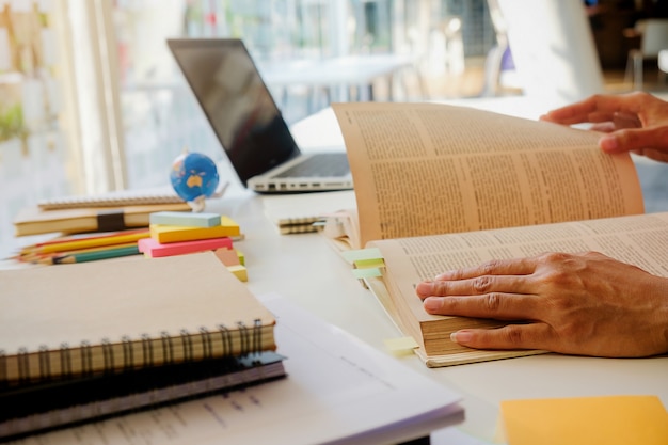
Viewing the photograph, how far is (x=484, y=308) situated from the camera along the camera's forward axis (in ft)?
2.00

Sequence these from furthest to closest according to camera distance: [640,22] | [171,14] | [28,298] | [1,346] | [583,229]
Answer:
[640,22] → [171,14] → [583,229] → [28,298] → [1,346]

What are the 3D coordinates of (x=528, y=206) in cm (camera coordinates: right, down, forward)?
(24, -2, 88)

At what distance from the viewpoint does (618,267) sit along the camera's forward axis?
0.64 meters

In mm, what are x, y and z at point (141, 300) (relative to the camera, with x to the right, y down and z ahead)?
(-127, 52, 479)

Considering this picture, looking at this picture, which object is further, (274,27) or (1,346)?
(274,27)

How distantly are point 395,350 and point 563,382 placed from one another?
134 mm

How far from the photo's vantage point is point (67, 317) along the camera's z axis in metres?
0.45

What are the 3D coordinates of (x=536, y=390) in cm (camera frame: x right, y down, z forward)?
(15, 12, 53)

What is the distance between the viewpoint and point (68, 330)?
426 millimetres

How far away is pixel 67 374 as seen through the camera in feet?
1.32

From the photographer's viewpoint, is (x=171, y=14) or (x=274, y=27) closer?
(x=171, y=14)

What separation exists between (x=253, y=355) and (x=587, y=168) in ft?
2.00

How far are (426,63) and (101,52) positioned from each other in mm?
7980

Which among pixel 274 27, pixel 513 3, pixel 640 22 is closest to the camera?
pixel 513 3

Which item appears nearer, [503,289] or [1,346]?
[1,346]

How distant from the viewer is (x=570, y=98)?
2.44m

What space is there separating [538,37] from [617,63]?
30.8ft

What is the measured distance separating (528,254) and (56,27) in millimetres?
2404

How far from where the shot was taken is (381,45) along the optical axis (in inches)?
392

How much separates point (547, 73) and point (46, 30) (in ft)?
5.84

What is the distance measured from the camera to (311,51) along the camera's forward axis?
712 centimetres

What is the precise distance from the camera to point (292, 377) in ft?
1.54
